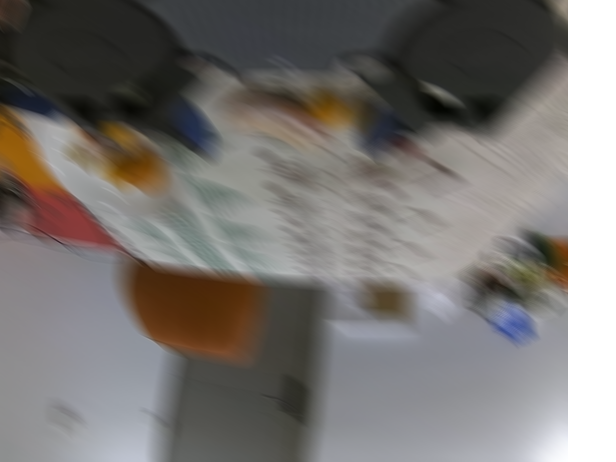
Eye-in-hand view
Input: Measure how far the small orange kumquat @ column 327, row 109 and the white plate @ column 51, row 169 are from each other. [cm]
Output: 34.9 cm
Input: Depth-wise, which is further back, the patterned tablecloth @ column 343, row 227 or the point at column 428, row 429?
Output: the point at column 428, row 429
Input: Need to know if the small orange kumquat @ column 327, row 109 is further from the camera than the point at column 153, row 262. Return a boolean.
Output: false
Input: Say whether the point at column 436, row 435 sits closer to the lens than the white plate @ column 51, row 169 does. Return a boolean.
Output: false
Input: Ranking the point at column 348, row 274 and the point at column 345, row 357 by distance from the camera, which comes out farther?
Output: the point at column 345, row 357
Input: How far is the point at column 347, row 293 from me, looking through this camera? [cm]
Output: 170.1 cm
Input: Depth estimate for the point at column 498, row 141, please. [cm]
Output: 20.9 cm
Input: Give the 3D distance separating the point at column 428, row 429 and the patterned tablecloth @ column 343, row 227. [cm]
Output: 162.3 cm
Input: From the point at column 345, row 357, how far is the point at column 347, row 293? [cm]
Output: 39.6 cm
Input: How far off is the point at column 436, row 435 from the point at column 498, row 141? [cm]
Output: 175.3 cm
